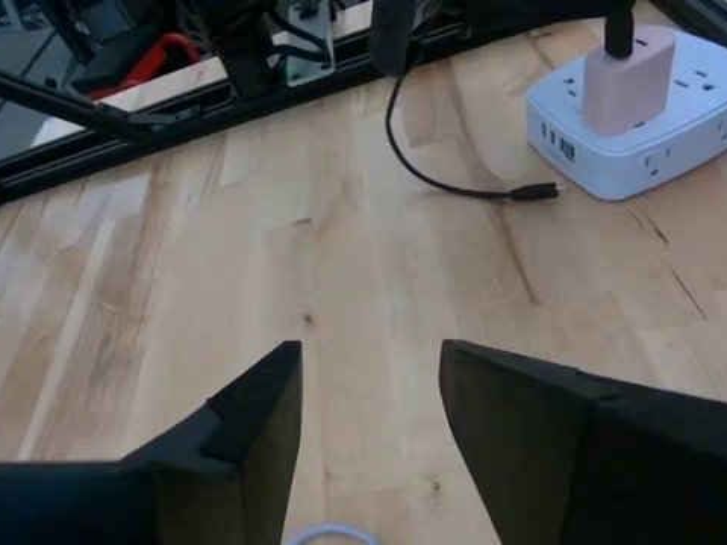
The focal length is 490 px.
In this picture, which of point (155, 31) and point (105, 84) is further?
point (155, 31)

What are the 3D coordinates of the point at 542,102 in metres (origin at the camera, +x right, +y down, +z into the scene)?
(0.118, -0.113, 0.337)

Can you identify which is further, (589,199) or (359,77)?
(359,77)

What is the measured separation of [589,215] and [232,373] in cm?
25.1

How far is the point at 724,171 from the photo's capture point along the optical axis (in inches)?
12.50

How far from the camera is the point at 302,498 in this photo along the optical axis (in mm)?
256

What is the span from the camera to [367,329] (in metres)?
0.31

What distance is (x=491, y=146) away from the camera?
38.7cm

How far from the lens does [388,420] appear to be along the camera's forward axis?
27.2 centimetres

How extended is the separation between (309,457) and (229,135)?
1.176ft

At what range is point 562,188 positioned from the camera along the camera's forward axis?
1.123 ft

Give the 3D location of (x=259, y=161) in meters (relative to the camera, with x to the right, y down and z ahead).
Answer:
(-0.099, -0.106, 0.460)

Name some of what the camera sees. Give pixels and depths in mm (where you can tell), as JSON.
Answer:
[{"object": "white plastic power strip", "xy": [624, 161], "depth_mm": 296}, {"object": "pale pink adapter block", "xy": [632, 76], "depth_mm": 281}, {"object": "thin black USB cable", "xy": [449, 188]}]

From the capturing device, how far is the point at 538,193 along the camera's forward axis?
1.109 feet

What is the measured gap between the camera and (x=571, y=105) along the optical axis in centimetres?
32.8

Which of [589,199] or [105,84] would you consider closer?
[589,199]

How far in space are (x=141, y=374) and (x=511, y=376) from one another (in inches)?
12.50

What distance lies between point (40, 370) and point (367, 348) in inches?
10.48
